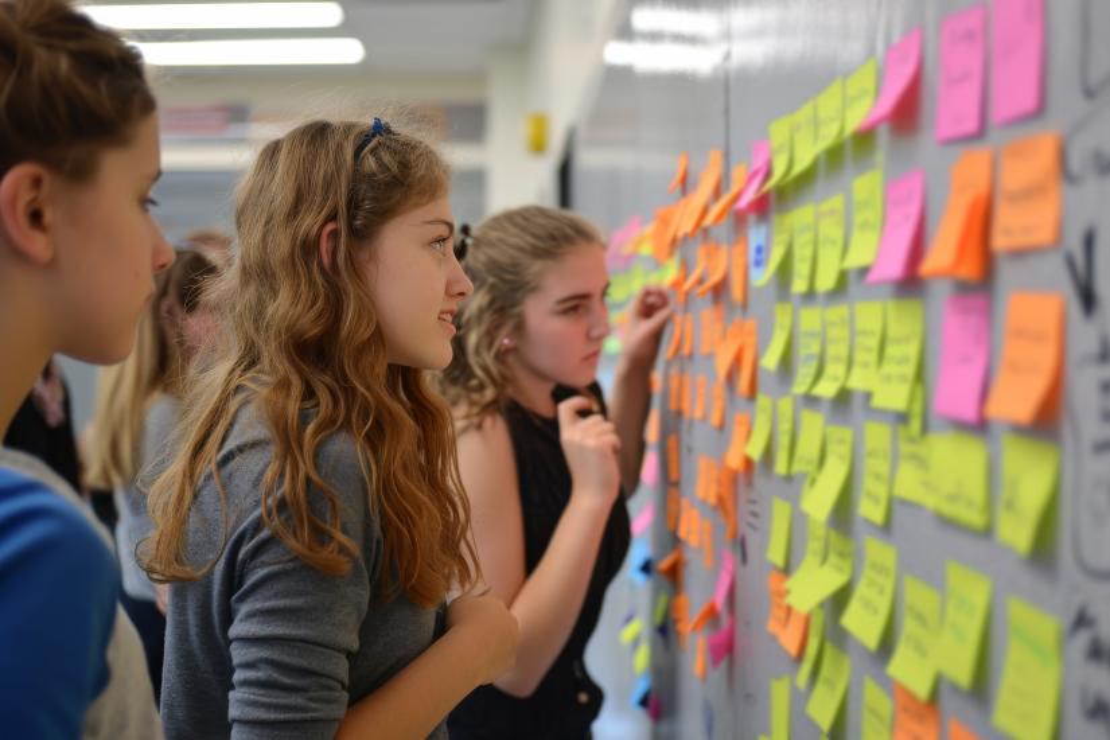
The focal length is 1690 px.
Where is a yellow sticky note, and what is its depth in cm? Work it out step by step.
Position in the image: (964, 623)
Endpoints: (959, 686), (966, 567)
Size in the image = √((966 − 959)² + (686 − 567)²) = 119 px
Actual size ≈ 7.6 cm
Distance from the camera = focal length × actual size ÷ size in the image = 1690 × 7.6 ÷ 119 = 107.9 cm
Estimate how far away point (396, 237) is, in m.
1.469
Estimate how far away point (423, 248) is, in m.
1.488
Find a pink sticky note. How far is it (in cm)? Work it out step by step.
Position in the image: (964, 358)
Endpoints: (958, 420), (970, 293)
Size in the image = √((970 − 958)² + (420 − 293)²) = 128 px
Actual size ≈ 7.9 cm
Distance from the camera = focal length × actual size ÷ size in the image = 1690 × 7.9 ÷ 128 = 104.3 cm
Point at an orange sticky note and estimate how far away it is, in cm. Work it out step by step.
Position in the image: (1029, 361)
Endpoints: (1019, 423), (1042, 293)
Size in the image = √((1042 − 1019)² + (423 − 293)²) = 132 px
Actual size ≈ 7.5 cm
Distance from the camera = focal length × actual size ÷ size in the image = 1690 × 7.5 ÷ 132 = 96.0 cm
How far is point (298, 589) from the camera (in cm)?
125.8
